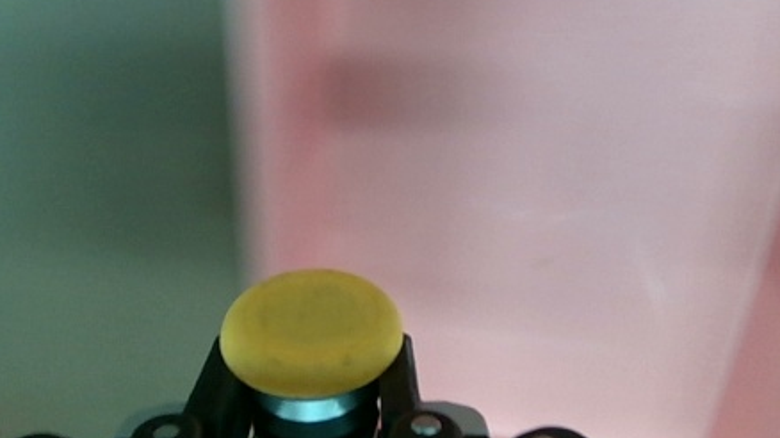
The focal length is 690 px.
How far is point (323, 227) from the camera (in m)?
0.37
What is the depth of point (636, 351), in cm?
38.0
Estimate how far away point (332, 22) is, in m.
0.33
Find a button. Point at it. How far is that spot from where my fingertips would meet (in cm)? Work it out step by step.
Where the fingertips would meet: pixel (313, 369), depth ≈ 16.4 cm
Button: pixel (312, 353), depth ≈ 13.8 cm
Ahead = object depth − fingertip depth = 13.8 − 16.4 = -2.6 cm
Right of the fingertips ≈ 0.2 cm
Down from the fingertips ≈ -1.2 cm
Straight-line distance = √(ahead² + right² + down²) = √((-2.6)² + 0.2² + (-1.2)²) = 2.9 cm
